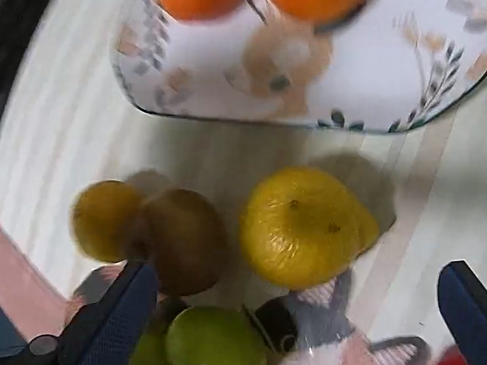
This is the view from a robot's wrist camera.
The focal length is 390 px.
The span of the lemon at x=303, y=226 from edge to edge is 2.4 inches.
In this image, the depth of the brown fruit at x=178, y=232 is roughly 7.9 inches.
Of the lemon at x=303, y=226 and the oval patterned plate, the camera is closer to the lemon.
